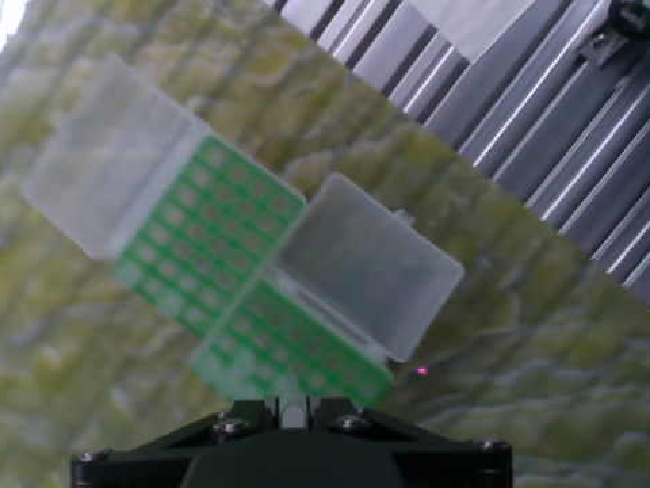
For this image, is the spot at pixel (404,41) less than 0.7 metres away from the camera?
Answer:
yes
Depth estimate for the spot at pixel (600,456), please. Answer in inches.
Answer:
approx. 23.5 inches
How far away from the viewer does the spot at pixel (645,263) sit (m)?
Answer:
approx. 0.572 metres
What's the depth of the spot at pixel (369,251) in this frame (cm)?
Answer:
approx. 55.7 centimetres
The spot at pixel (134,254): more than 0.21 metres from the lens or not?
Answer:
yes
